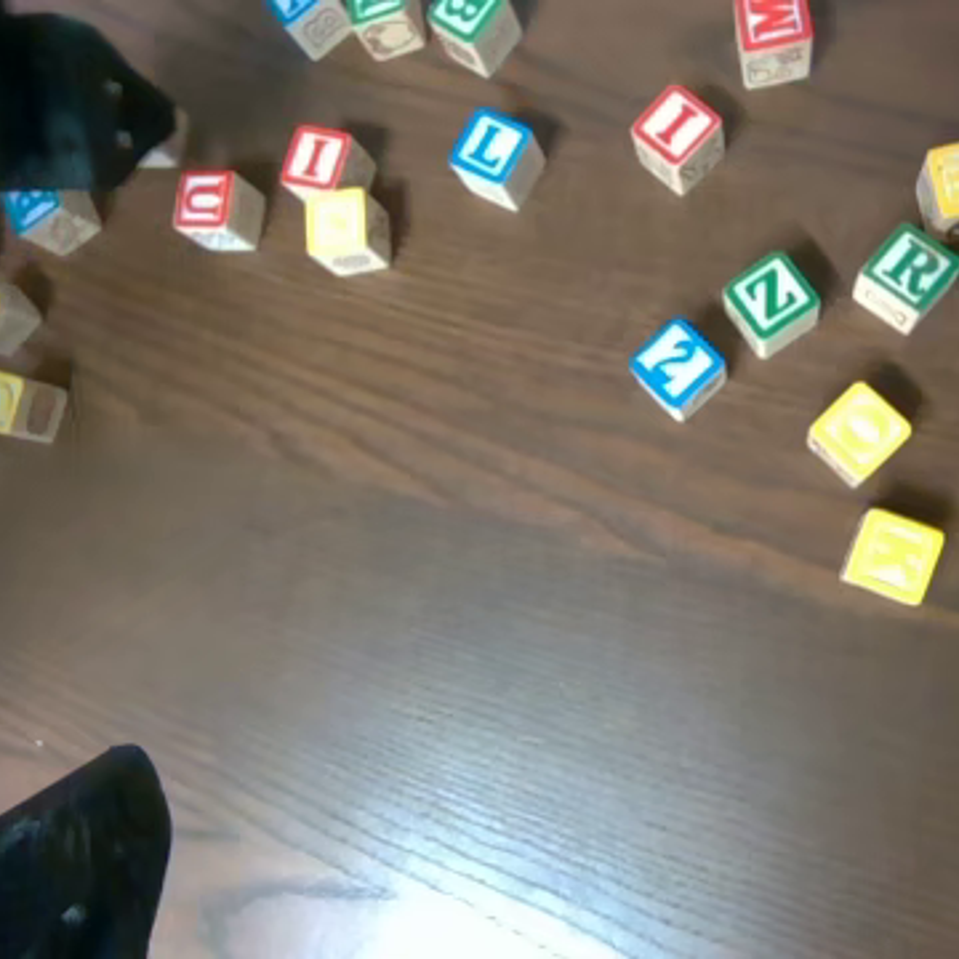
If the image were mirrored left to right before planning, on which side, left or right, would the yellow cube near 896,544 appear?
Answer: left
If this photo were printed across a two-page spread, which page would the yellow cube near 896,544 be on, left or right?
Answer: right
